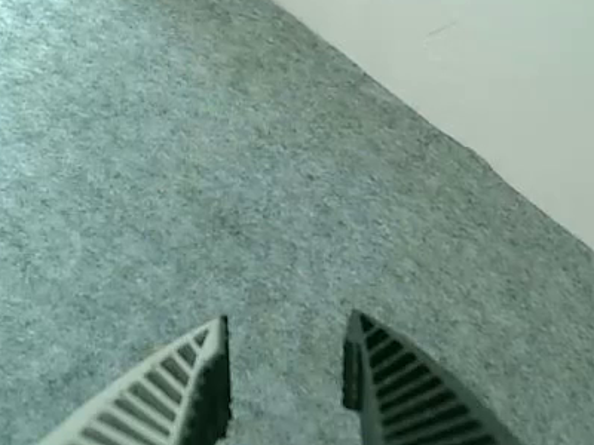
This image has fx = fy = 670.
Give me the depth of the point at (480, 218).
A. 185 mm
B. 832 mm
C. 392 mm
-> C.
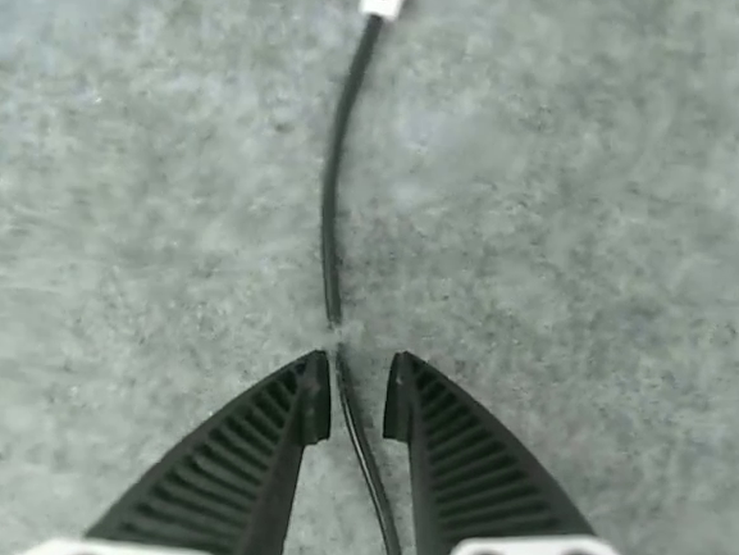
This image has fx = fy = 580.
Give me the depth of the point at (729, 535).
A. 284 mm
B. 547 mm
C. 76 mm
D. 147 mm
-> D.
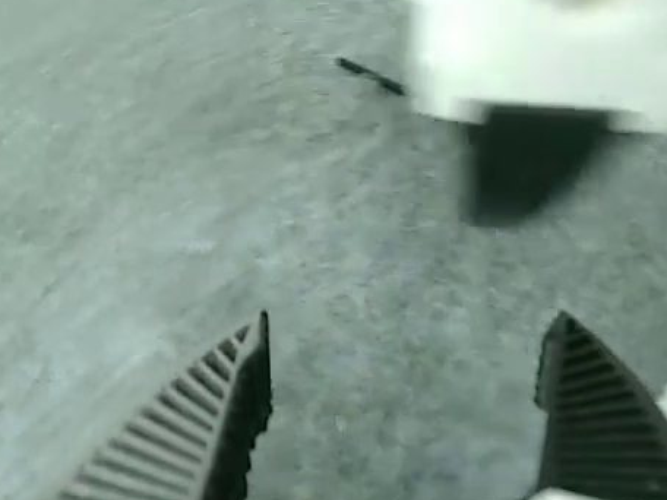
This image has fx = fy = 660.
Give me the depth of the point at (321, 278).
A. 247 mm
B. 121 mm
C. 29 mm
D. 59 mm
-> A.
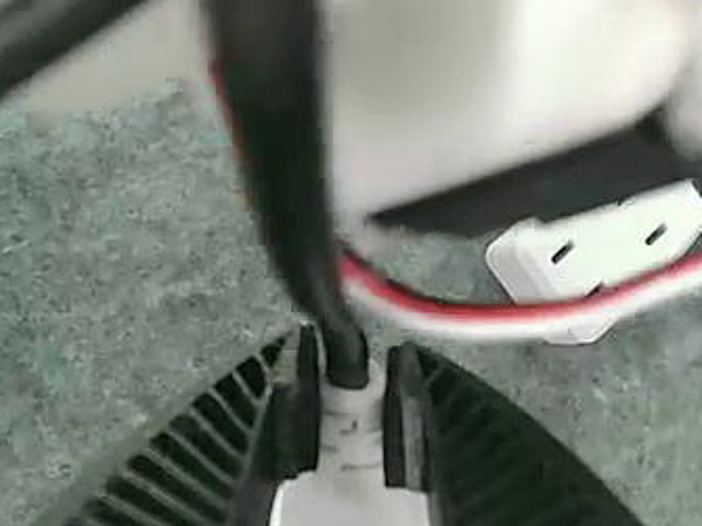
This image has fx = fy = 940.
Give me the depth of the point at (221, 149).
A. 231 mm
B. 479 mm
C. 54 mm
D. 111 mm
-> A.
